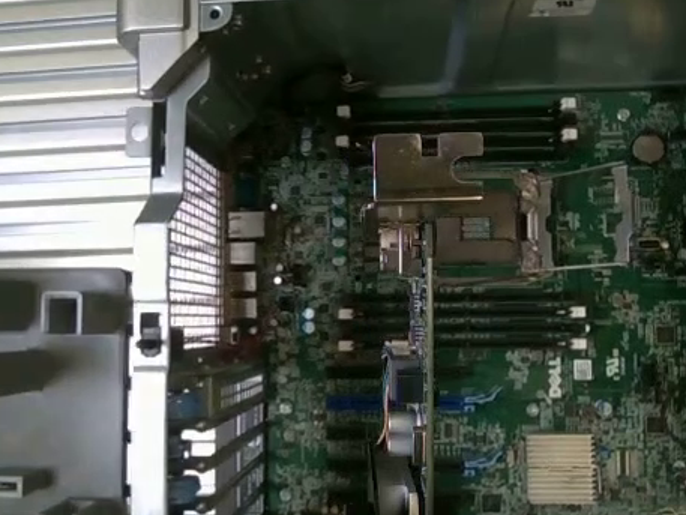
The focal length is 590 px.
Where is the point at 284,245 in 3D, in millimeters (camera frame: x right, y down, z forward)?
(-40, -8, 411)

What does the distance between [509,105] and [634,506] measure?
276 millimetres

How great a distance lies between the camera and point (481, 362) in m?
0.389

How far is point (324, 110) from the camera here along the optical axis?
0.414 m

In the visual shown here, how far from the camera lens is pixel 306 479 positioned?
39.4 cm

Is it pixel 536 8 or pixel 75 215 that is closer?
pixel 536 8

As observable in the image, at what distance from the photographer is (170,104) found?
288 mm

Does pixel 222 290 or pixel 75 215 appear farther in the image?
pixel 75 215

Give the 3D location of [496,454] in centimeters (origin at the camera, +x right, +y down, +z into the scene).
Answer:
(10.1, 13.0, 38.0)

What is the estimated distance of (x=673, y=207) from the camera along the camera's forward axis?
1.266 ft

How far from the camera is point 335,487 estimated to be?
0.390 meters

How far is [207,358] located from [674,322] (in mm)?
297

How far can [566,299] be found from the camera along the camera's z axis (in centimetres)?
38.5

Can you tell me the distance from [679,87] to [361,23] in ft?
0.757

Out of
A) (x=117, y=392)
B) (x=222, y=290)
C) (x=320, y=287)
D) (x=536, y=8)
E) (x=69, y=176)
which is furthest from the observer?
(x=69, y=176)

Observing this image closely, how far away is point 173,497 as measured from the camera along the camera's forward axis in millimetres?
274

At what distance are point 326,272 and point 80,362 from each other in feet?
0.655

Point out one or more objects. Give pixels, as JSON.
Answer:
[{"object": "gpu", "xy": [422, 364]}]
